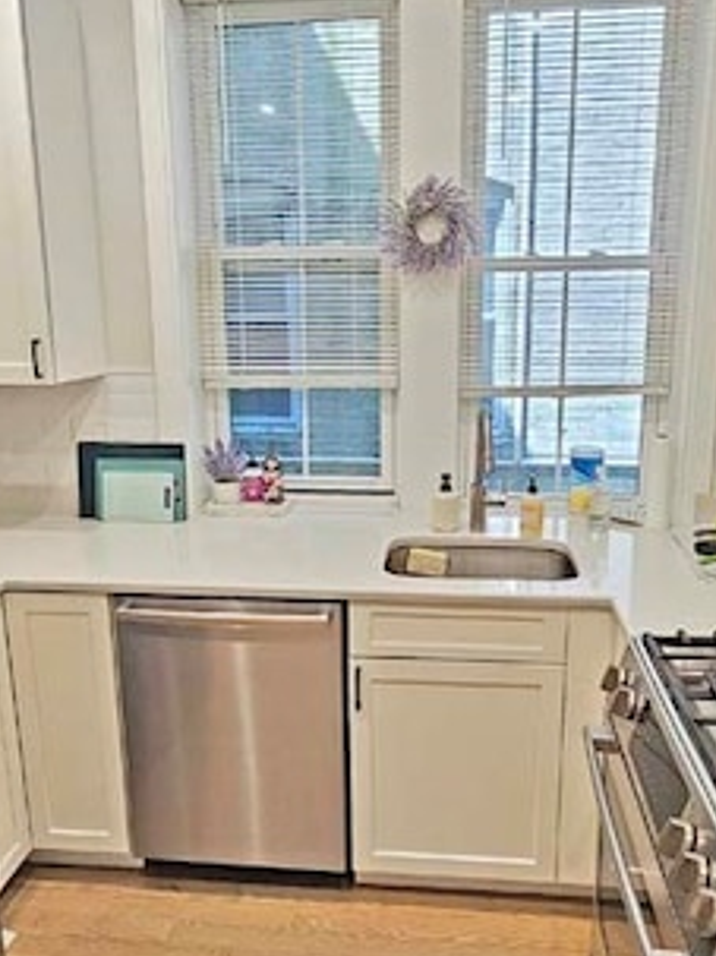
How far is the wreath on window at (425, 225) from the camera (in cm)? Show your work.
Endpoints: (431, 175), (431, 274)
Actual size: about 28.8 cm
Apparent size = 274 - 175 = 99 px
Focal length: about 950 px
Distance from the camera = focal length * actual size / apparent size = 950 * 28.8 / 99 = 276.4 cm
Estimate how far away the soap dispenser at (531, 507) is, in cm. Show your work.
Endpoints: (533, 476), (531, 538)
Actual size: about 17.6 cm
Apparent size = sqrt((533 - 531)^2 + (538 - 476)^2) = 62 px
Distance from the camera = focal length * actual size / apparent size = 950 * 17.6 / 62 = 269.7 cm
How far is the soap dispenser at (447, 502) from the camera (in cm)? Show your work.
Endpoints: (446, 472), (446, 533)
Actual size: about 17.9 cm
Apparent size = 533 - 472 = 61 px
Distance from the camera = focal length * actual size / apparent size = 950 * 17.9 / 61 = 278.8 cm
